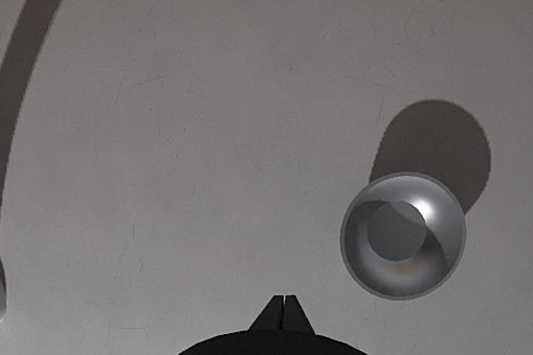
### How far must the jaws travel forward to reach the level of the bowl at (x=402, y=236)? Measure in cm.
Approx. 10.5 cm.

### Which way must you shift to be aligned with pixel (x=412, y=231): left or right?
Right.

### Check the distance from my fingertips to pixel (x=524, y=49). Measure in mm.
Approx. 288 mm.

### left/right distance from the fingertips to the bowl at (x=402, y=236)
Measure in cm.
Right: 8.8 cm.

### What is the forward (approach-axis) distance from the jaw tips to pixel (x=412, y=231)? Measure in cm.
Approx. 10.5 cm.

